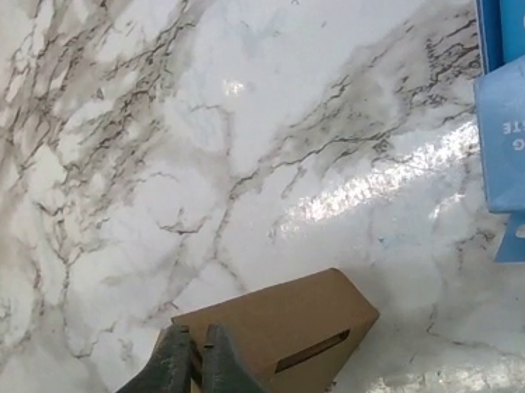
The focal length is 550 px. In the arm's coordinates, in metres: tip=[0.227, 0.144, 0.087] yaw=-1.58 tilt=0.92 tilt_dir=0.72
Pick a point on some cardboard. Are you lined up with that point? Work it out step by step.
Cardboard: at (296, 330)
Spot straight below the gripper: (273, 310)
Error right in the image ≈ 0.006 m
Error up in the image ≈ -0.006 m
Image right, in the arm's axes = (cos(yaw), sin(yaw)) = (cos(-1.58), sin(-1.58)) = (-0.009, -1.000)
Image up, in the arm's axes = (-sin(yaw), cos(yaw)) = (1.000, -0.009)
Move = error right × image right + error up × image up = 0.006 × (-0.009, -1.000) + (-0.006) × (1.000, -0.009) = (-0.006, -0.006) m
Goal = tip + move = (0.227, 0.144) + (-0.006, -0.006) = (0.221, 0.138) m
Distance to move = √((-0.006)² + (-0.006)²) = 0.008 m
Lined up (within 0.02 m)? 0.008 < 0.02, so yes
